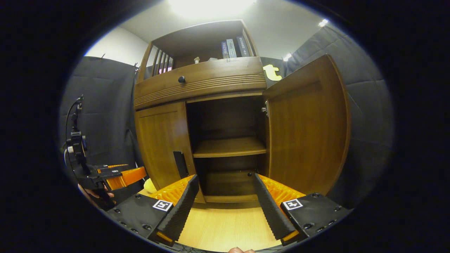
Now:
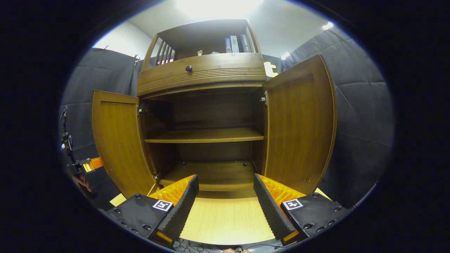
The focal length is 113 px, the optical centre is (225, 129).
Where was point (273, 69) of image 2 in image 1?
[276, 72]
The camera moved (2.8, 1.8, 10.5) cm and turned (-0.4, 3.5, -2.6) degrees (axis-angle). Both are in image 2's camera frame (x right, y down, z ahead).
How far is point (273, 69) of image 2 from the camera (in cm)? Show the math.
Same point in image 1: (276, 72)
Lens distortion: too large to triangulate
Depth: about 108.2 cm
